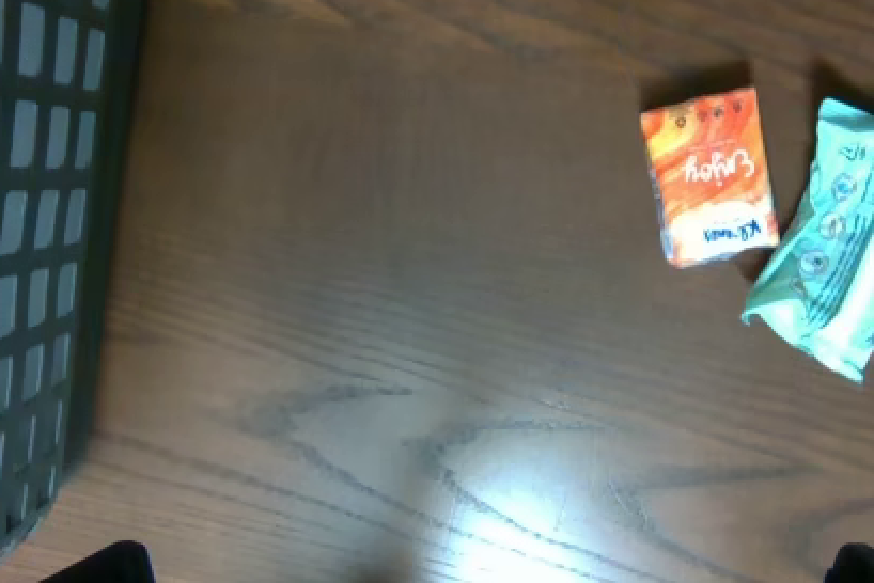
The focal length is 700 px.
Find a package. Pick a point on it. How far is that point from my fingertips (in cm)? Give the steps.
Where the fingertips would meet: pixel (479, 582), depth ≈ 9.5 cm
Package: pixel (706, 144), depth ≈ 31.4 cm
Forward = object depth − fingertip depth = 31.4 − 9.5 = 21.9 cm
Right of the fingertips ≈ 10.1 cm
Down from the fingertips ≈ -12.1 cm
Straight-line distance = √(forward² + right² + down²) = √(21.9² + 10.1² + (-12.1)²) = 27.0 cm
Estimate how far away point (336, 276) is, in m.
0.376
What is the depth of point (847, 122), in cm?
32.9
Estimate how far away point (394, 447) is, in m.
0.392
